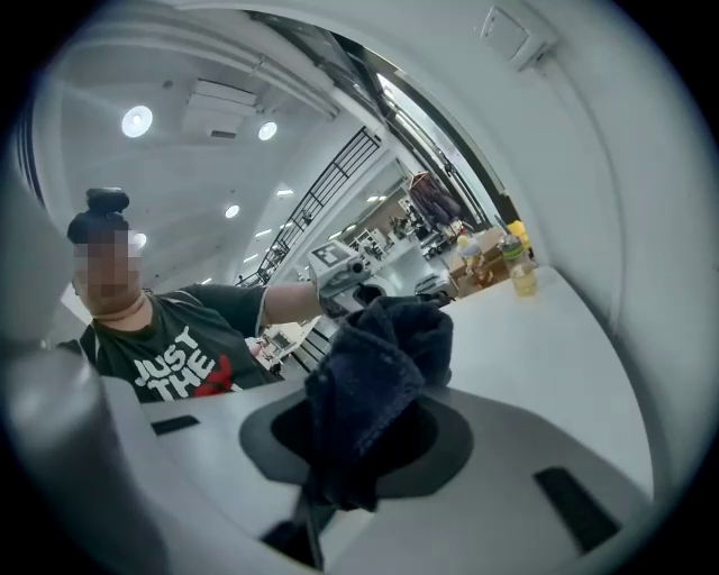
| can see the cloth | yes |
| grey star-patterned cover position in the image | not in frame |
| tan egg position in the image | not in frame |
